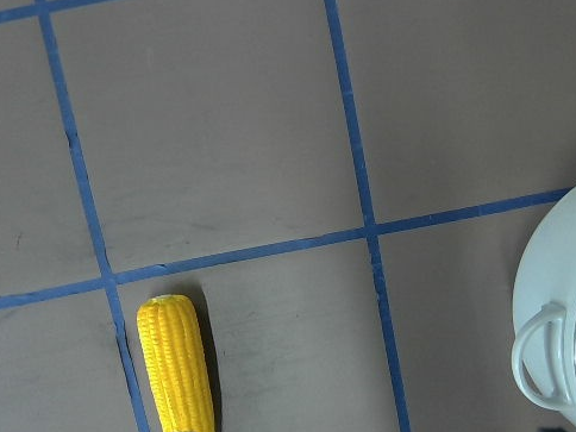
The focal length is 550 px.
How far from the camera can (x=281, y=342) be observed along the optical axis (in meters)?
0.500

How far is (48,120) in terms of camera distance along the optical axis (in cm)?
49.4

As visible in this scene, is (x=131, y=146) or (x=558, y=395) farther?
(x=131, y=146)

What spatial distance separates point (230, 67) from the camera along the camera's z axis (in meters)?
0.481

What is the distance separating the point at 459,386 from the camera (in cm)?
49.4

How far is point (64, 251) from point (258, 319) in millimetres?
183

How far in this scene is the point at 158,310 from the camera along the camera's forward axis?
0.459m

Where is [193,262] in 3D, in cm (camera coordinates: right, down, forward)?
(-8.5, 4.2, 49.9)

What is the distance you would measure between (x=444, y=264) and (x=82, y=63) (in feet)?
1.180

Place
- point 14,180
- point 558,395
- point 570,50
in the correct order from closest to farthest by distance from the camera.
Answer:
point 558,395 < point 570,50 < point 14,180

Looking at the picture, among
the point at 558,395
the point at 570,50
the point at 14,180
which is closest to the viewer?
the point at 558,395

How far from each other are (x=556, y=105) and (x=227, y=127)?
0.285 metres

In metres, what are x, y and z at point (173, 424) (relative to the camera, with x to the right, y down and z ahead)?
(-0.098, 0.178, 0.467)

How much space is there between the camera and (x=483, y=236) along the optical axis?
481 millimetres

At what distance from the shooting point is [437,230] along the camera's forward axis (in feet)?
1.584

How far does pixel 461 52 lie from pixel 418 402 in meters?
0.315

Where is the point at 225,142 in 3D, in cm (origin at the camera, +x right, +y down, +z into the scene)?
(-5.4, -6.4, 48.7)

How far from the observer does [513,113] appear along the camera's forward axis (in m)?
0.471

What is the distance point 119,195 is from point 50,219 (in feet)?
0.216

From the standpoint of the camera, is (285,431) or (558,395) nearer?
(558,395)

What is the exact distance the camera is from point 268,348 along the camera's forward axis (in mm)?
501

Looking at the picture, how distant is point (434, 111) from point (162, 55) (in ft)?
0.782
